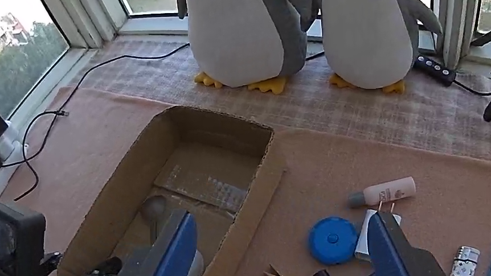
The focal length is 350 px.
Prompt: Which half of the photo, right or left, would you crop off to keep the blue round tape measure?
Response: left

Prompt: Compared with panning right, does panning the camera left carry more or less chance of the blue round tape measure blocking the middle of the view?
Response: less

